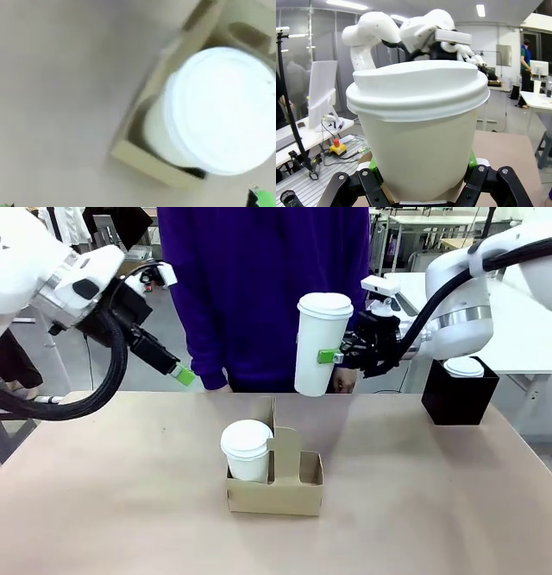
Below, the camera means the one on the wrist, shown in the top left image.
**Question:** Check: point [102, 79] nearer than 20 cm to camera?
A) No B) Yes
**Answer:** A

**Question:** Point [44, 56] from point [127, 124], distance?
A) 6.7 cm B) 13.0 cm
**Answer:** B

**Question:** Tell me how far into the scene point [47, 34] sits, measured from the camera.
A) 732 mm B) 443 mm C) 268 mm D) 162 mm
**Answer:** B

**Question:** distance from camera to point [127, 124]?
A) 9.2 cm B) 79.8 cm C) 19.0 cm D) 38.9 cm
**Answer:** D

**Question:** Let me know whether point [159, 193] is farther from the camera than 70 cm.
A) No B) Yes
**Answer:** A

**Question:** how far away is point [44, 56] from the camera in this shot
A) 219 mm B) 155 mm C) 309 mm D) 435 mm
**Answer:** D

